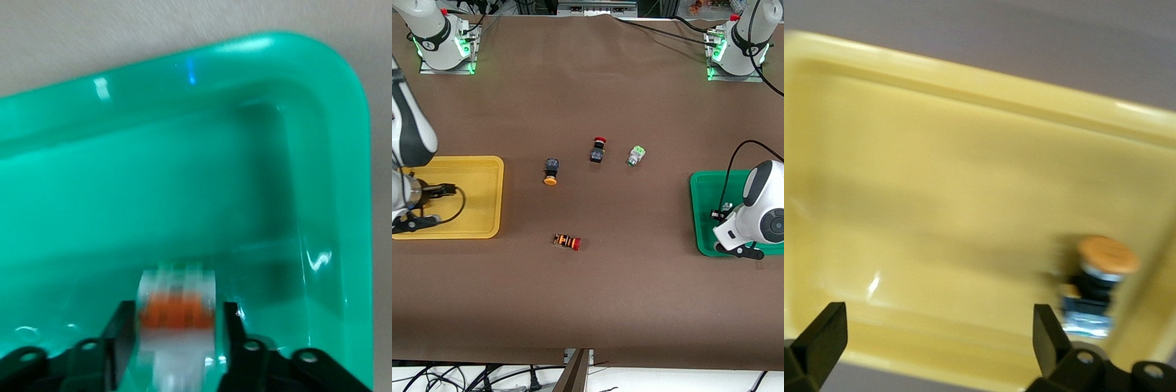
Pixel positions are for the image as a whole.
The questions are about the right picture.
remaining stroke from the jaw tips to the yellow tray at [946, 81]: 4 cm
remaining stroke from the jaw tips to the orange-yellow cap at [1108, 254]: 7 cm
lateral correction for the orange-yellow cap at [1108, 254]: 12 cm right
